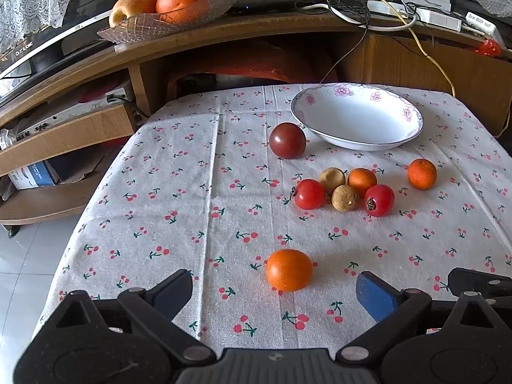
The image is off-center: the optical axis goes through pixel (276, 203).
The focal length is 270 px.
Express the location of the mandarin relative to the camera as a 3D vector in centimetres, with the axes being x right, y up, z backward.
(15.6, 3.8, -25.2)
pos of the dark plum relative to cam, x right, y up, z backward, in centimetres
(1.4, 7.7, -28.9)
